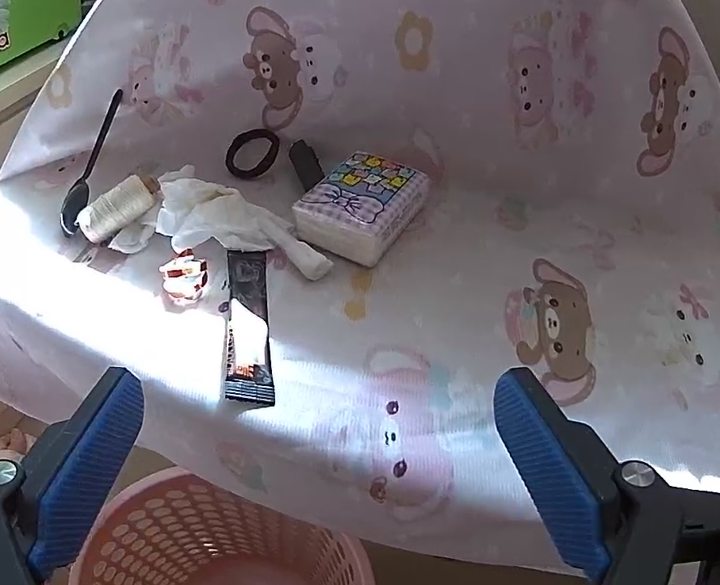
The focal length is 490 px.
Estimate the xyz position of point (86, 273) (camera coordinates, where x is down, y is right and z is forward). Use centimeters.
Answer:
(-0.8, -15.9, 25.2)

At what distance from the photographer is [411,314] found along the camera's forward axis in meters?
0.248

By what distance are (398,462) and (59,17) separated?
2.243ft

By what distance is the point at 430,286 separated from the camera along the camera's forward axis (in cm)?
26.4

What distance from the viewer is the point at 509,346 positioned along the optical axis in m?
0.236

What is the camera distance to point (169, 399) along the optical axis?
0.687ft

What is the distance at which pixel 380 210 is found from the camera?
0.858 feet

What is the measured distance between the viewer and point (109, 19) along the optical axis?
0.277m

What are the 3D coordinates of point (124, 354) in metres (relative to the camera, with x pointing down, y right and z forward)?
(0.033, -0.113, 0.217)

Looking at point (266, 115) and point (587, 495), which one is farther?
point (266, 115)

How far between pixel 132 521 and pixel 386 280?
32.2cm

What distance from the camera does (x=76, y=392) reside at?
0.250 m

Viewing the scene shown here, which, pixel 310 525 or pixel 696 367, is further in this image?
pixel 310 525

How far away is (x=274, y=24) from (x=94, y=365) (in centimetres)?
22.3

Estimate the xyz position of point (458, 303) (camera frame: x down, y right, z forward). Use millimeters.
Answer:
(6, 52, 255)

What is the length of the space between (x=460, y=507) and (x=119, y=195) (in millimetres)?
247

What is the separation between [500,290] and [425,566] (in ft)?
1.428

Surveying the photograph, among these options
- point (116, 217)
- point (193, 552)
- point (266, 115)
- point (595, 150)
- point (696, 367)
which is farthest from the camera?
point (193, 552)

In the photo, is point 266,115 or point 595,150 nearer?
point 595,150

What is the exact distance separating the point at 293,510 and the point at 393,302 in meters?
0.118

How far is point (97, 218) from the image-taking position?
257 mm

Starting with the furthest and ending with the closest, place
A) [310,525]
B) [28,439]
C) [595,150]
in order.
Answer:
[28,439], [310,525], [595,150]

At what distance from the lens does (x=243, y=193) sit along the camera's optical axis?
317 mm
